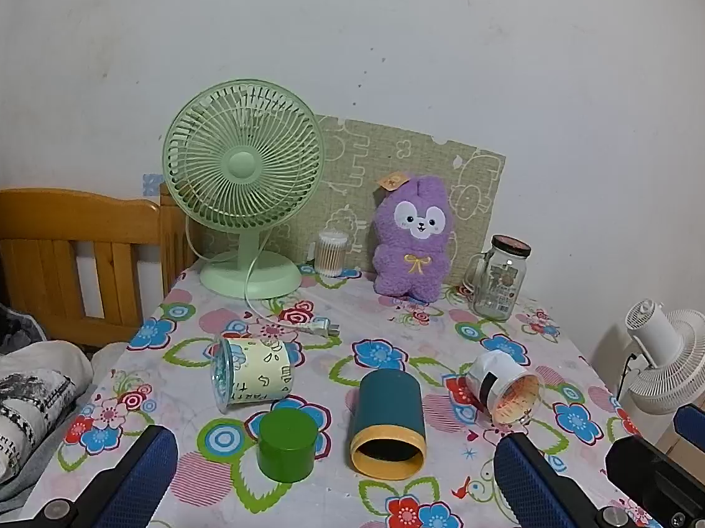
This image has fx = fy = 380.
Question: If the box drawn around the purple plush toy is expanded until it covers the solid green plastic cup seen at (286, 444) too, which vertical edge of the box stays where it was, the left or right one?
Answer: right

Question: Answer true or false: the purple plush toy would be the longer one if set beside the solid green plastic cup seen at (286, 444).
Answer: true

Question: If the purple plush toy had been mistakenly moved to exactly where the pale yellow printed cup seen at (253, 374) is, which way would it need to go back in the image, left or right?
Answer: right

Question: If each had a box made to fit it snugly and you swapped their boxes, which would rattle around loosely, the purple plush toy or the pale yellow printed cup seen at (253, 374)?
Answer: the pale yellow printed cup

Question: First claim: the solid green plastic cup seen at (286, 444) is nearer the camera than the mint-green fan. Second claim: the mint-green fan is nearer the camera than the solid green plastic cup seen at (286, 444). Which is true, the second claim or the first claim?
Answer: the first claim

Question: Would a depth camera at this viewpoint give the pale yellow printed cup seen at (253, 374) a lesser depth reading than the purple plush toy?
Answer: yes

